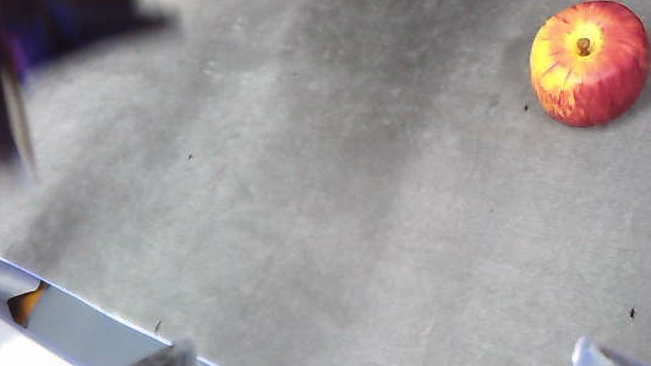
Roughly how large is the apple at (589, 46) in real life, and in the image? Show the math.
Physical size ≈ 7.3 cm
Opposite edges: (589, 1), (589, 125)
Size in the image = 125 - 1 = 124 px
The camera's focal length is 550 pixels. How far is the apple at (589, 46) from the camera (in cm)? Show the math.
Distance from the camera = focal length * physical size / size in the image = 550 * 7.3 / 124 = 32.4 cm
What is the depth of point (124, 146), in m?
0.54
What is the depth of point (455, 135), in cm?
41.2
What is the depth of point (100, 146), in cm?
55.6
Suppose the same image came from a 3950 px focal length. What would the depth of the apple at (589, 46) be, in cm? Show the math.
Distance from the camera = focal length * physical size / size in the image = 3950 * 7.3 / 124 = 232.5 cm
